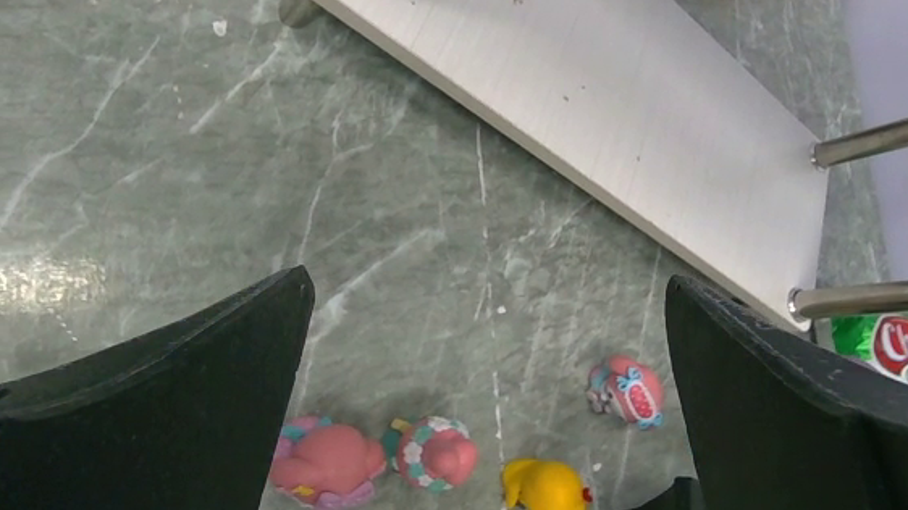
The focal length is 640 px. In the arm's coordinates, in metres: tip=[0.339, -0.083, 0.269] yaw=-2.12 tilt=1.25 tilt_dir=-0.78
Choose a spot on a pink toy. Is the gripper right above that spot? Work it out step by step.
Pink toy: at (327, 464)
Spot straight below the gripper: (241, 349)
Offset right in the image ≈ 0.037 m
Offset up in the image ≈ -0.057 m
Image right, in the arm's axes = (cos(yaw), sin(yaw)) = (cos(-2.12), sin(-2.12)) = (-0.522, -0.853)
Image up, in the arm's axes = (-sin(yaw), cos(yaw)) = (0.853, -0.522)
Move = offset right · image right + offset up · image up = 0.037 · (-0.522, -0.853) + (-0.057) · (0.853, -0.522) = (-0.068, -0.002) m
Target = tip + move = (0.339, -0.083) + (-0.068, -0.002) = (0.271, -0.085) m
Distance to move = √((-0.068)² + (-0.002)²) = 0.068 m
Lined up (within 0.02 m)? 0.068 ≥ 0.02, so no
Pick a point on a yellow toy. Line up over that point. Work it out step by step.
Yellow toy: at (546, 488)
Spot straight below the gripper: (241, 349)
Offset right in the image ≈ 0.182 m
Offset up in the image ≈ -0.077 m
Image right, in the arm's axes = (cos(yaw), sin(yaw)) = (cos(-2.12), sin(-2.12)) = (-0.522, -0.853)
Image up, in the arm's axes = (-sin(yaw), cos(yaw)) = (0.853, -0.522)
Move = offset right · image right + offset up · image up = 0.182 · (-0.522, -0.853) + (-0.077) · (0.853, -0.522) = (-0.161, -0.115) m
Target = tip + move = (0.339, -0.083) + (-0.161, -0.115) = (0.178, -0.198) m
Distance to move = √((-0.161)² + (-0.115)²) = 0.198 m
Lined up before the move (within 0.02 m)? 0.198 ≥ 0.02, so no
